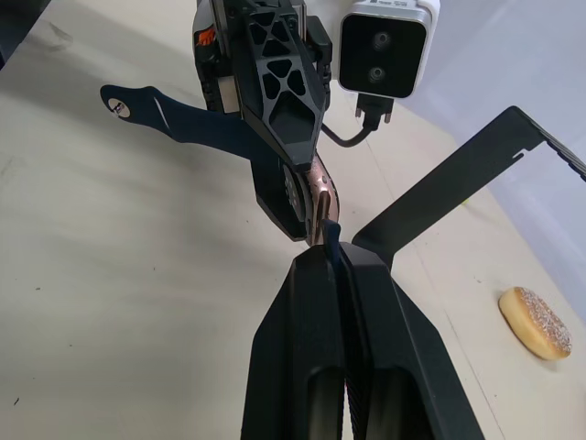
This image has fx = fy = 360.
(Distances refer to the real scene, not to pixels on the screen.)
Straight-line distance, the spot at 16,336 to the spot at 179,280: 7.6cm.
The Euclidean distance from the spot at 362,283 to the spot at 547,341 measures 44.5cm.
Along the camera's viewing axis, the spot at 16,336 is 14.3cm out.
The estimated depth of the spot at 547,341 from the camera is 40.0cm.
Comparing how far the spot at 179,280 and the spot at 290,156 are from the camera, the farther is the spot at 179,280.
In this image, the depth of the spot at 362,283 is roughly 7.2cm.
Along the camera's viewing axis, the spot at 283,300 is 7.4cm out.
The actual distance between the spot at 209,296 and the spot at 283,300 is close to 14.3cm.
